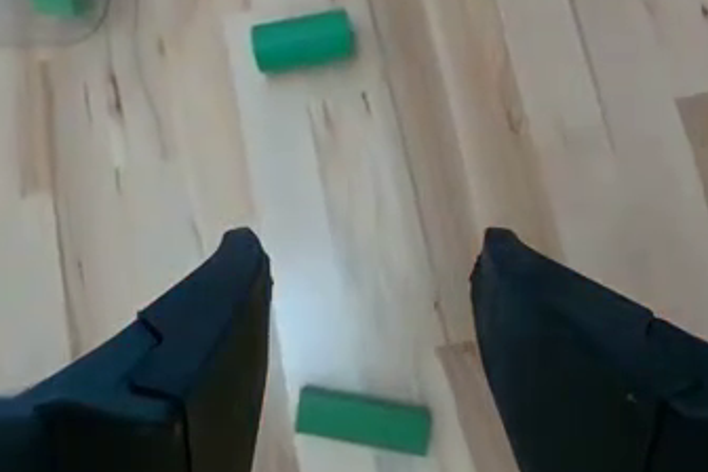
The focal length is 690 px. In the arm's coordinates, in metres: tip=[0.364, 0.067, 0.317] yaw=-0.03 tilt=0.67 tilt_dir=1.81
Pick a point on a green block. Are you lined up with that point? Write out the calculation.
Green block: at (357, 418)
Going straight down, the gripper lands at: (433, 329)
Error right in the picture ≈ -0.045 m
Error up in the picture ≈ -0.048 m
Picture right, in the arm's axes = (cos(yaw), sin(yaw)) = (cos(-0.03), sin(-0.03)) = (1.000, -0.030)
Picture up, in the arm's axes = (-sin(yaw), cos(yaw)) = (0.030, 1.000)
Move = error right * picture right + error up * picture up = -0.045 * (1.000, -0.030) + (-0.048) * (0.030, 1.000) = (-0.046, -0.047) m
New position = tip + move = (0.364, 0.067) + (-0.046, -0.047) = (0.318, 0.020) m
Distance to move = sqrt((-0.046)^2 + (-0.047)^2) = 0.066 m
Lined up (within 0.02 m)? 0.066 >= 0.02, so no
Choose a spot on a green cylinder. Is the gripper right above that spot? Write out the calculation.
Green cylinder: at (302, 43)
Going straight down, the gripper lands at: (433, 329)
Error right in the picture ≈ -0.069 m
Error up in the picture ≈ 0.168 m
Picture right, in the arm's axes = (cos(yaw), sin(yaw)) = (cos(-0.03), sin(-0.03)) = (1.000, -0.030)
Picture up, in the arm's axes = (-sin(yaw), cos(yaw)) = (0.030, 1.000)
Move = error right * picture right + error up * picture up = -0.069 * (1.000, -0.030) + 0.168 * (0.030, 1.000) = (-0.064, 0.170) m
New position = tip + move = (0.364, 0.067) + (-0.064, 0.170) = (0.300, 0.237) m
Distance to move = sqrt((-0.064)^2 + 0.170^2) = 0.182 m
Lined up (within 0.02 m)? 0.182 >= 0.02, so no
